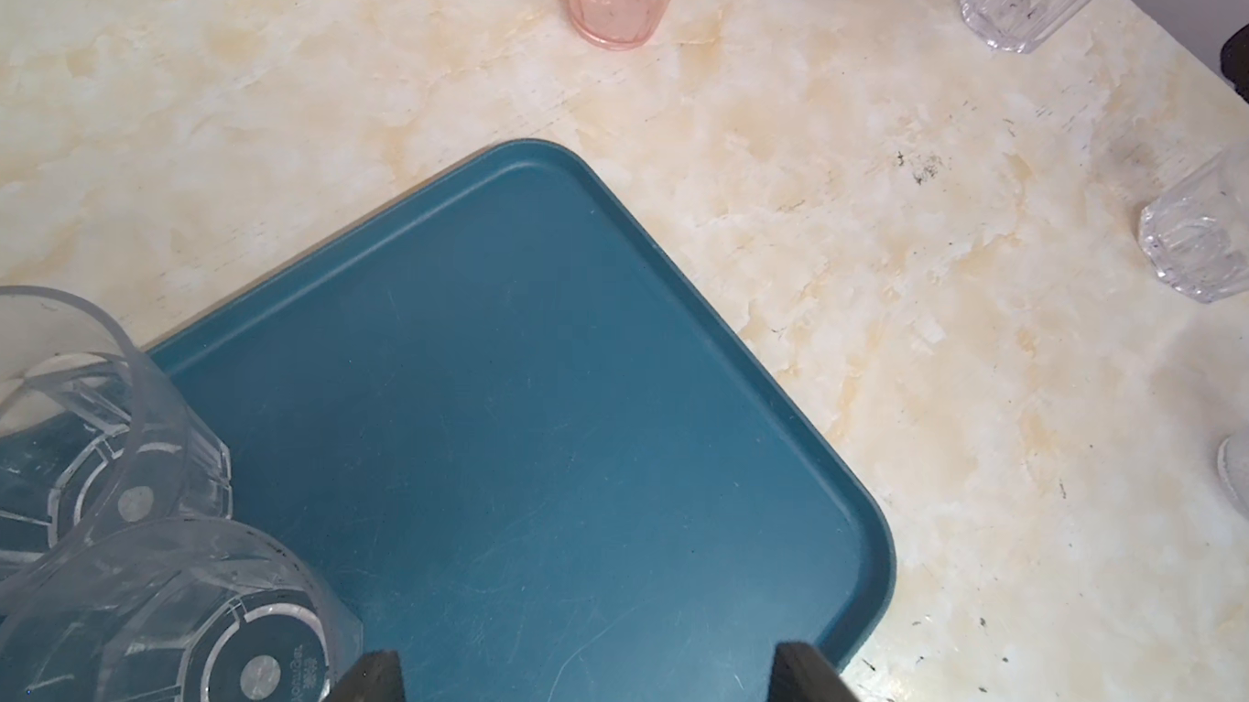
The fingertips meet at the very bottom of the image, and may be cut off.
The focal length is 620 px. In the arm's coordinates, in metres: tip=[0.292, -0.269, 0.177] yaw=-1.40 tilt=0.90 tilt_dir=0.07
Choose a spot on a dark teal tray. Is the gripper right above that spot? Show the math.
Dark teal tray: pixel (490, 409)
Spot straight below the gripper: (526, 655)
Gap right in the image ≈ -0.019 m
Gap up in the image ≈ 0.092 m
Image right, in the arm's axes = (cos(yaw), sin(yaw)) = (cos(-1.40), sin(-1.40)) = (0.170, -0.985)
Image up, in the arm's axes = (-sin(yaw), cos(yaw)) = (0.985, 0.170)
Move = gap right * image right + gap up * image up = -0.019 * (0.170, -0.985) + 0.092 * (0.985, 0.170) = (0.087, 0.034) m
Goal = tip + move = (0.292, -0.269) + (0.087, 0.034) = (0.379, -0.235) m
Length of the move = sqrt(0.087^2 + 0.034^2) = 0.093 m
Lined up (within 0.02 m)? 0.093 >= 0.02, so no
